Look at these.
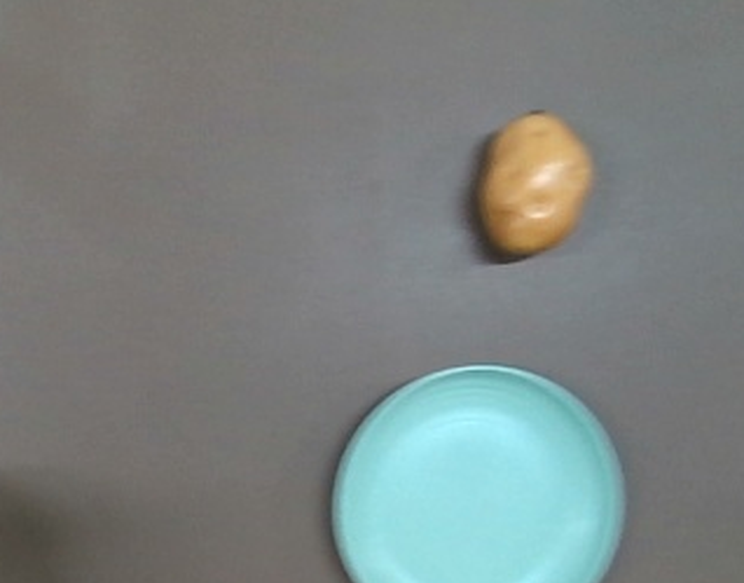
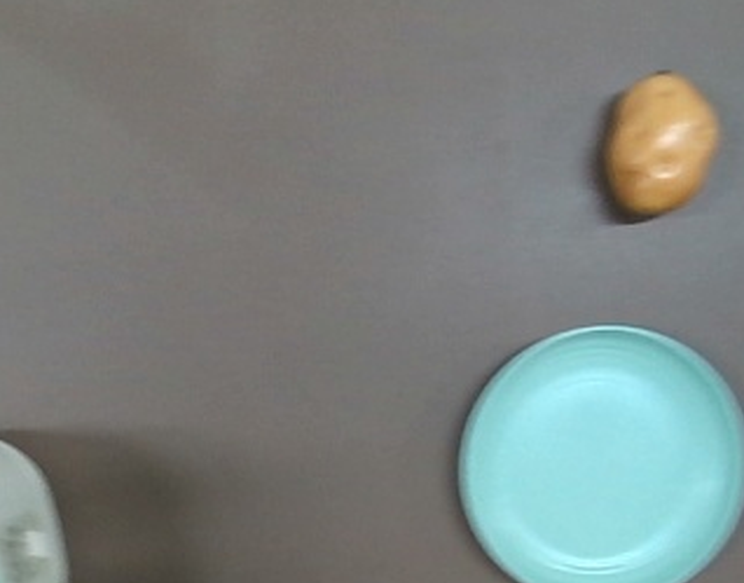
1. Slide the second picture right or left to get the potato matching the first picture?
Left.
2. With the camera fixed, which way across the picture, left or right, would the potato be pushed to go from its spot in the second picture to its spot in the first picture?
Left.
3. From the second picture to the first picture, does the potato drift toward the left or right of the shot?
Left.
